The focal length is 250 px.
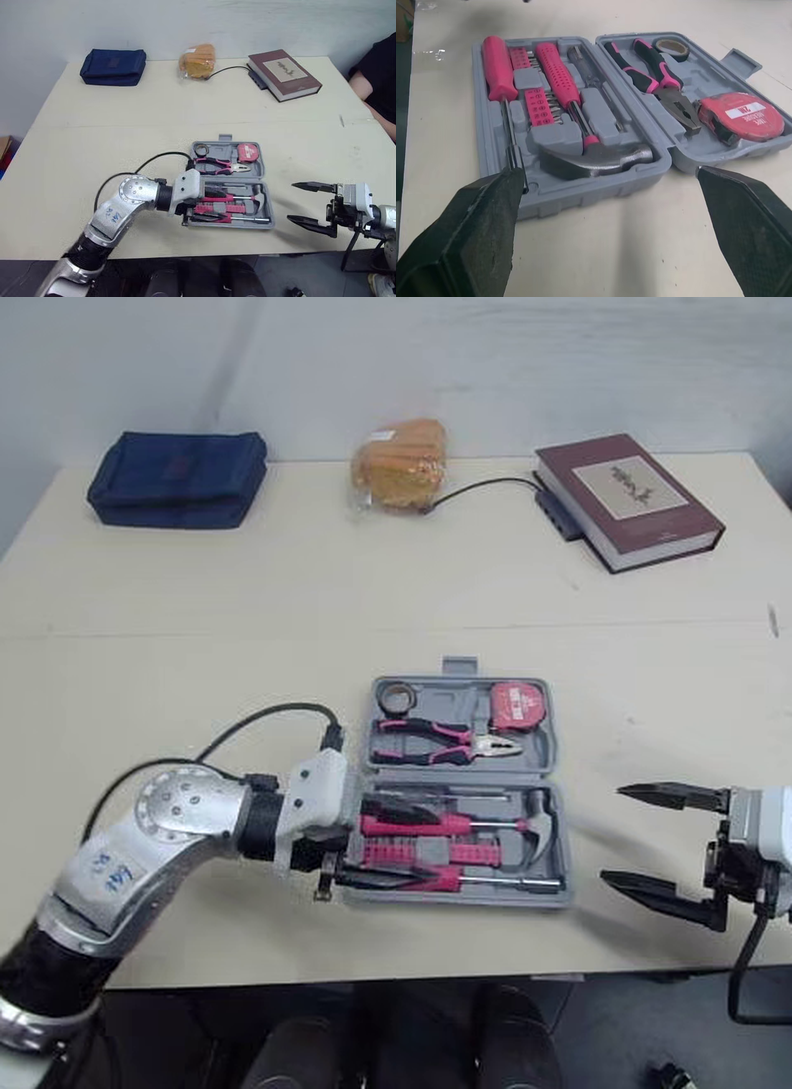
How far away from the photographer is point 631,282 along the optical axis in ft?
0.44

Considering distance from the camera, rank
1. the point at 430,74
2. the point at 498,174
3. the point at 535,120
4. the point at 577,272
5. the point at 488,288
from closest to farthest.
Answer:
the point at 488,288, the point at 498,174, the point at 577,272, the point at 535,120, the point at 430,74

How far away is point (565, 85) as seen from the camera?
0.22m

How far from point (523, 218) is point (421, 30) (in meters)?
0.29

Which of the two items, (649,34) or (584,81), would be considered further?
(649,34)

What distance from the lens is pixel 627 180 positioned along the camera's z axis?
15.2 cm

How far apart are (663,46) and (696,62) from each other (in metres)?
0.04

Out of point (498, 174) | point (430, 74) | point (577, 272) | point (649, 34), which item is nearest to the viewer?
point (498, 174)

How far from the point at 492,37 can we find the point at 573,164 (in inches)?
6.61

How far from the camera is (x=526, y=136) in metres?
0.18

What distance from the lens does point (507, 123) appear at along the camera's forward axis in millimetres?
182

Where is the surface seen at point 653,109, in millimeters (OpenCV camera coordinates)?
(48, -32, 205)

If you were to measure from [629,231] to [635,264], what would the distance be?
2.0 centimetres

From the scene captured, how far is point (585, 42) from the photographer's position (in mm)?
272

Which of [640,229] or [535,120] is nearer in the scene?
[640,229]

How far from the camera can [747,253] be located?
6.8cm

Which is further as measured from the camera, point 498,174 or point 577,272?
point 577,272

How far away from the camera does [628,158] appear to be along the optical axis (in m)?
0.17

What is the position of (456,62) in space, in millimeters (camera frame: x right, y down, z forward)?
(-143, -90, 261)

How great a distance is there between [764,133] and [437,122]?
0.845ft

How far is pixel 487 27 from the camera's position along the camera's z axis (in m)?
0.33

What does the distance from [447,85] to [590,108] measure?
5.51 inches

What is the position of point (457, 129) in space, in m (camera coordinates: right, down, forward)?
(-0.107, -0.015, 0.196)
